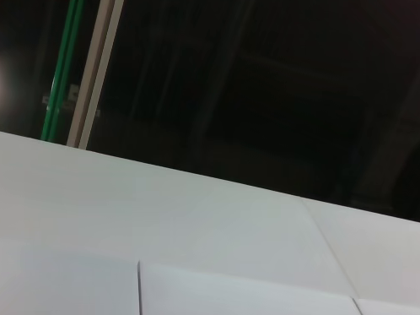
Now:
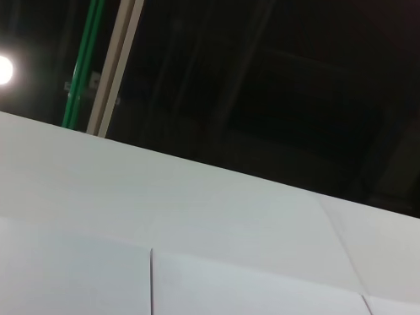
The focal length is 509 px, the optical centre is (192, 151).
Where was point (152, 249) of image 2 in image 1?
[139, 262]
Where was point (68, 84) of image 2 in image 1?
[46, 97]
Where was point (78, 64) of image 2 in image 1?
[55, 77]
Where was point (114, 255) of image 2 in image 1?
[102, 269]
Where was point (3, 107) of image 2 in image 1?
out of view
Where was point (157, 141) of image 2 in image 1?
[138, 152]
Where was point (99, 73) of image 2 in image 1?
[77, 85]
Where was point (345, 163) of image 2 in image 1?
[326, 167]
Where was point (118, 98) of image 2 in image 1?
[98, 110]
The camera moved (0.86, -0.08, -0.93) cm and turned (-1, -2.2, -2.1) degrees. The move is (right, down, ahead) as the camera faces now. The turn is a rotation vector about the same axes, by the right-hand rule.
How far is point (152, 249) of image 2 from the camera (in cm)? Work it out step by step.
In image 1: (139, 262)
Lens distortion: small
Corrected for the turn = (139, 262) rotated by (1, 2.2, 2.1) degrees = (155, 251)
Parallax in x = 155 - 152 = 3 px, too small to triangulate
Estimated depth ≈ 84.4 cm
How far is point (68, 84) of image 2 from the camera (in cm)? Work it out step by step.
In image 1: (46, 97)
Lens distortion: small
Corrected for the turn = (46, 97) rotated by (1, 2.2, 2.1) degrees = (69, 84)
Parallax in x = 69 - 68 = 1 px, too small to triangulate
Estimated depth ≈ 238.1 cm
